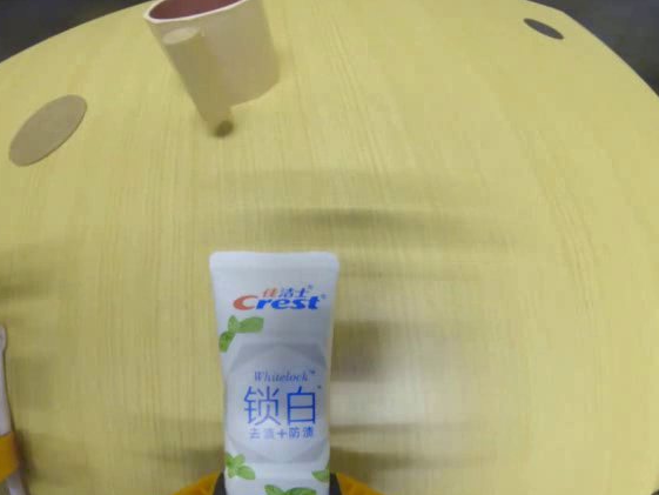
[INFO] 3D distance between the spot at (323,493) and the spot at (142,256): 0.172 metres
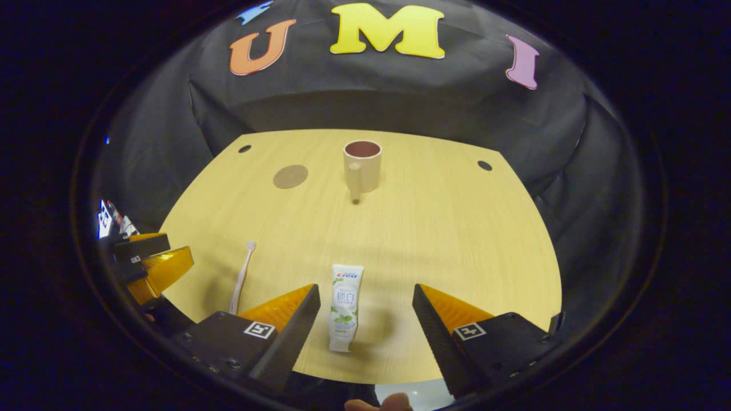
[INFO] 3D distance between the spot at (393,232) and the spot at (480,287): 0.190 metres
